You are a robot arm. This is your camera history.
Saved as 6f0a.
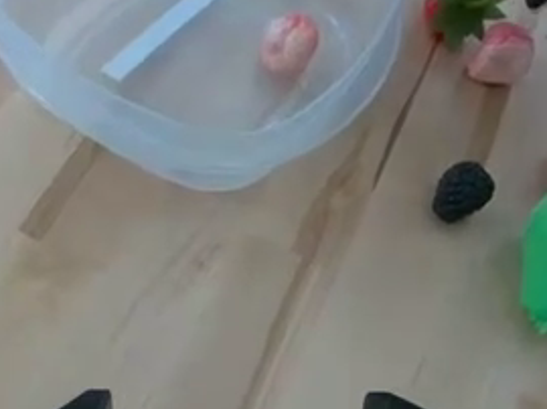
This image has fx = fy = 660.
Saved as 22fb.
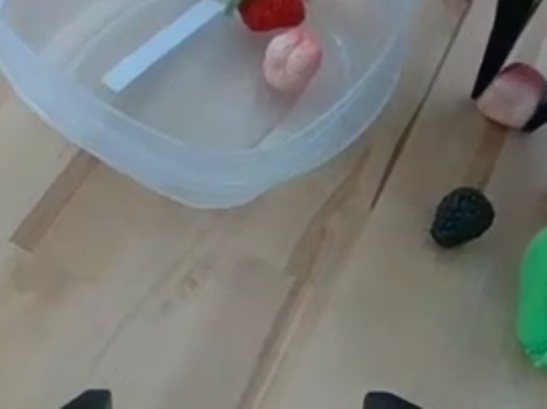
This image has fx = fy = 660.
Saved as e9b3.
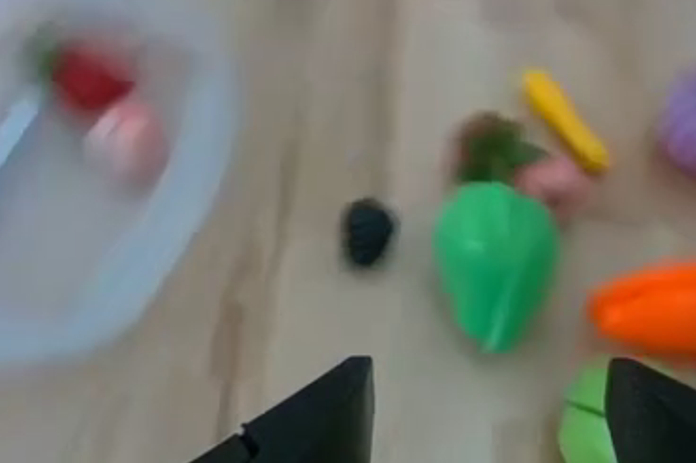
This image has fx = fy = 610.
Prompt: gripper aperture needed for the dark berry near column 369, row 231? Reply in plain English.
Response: The breadth of the dark berry near column 369, row 231 is about 22 mm.

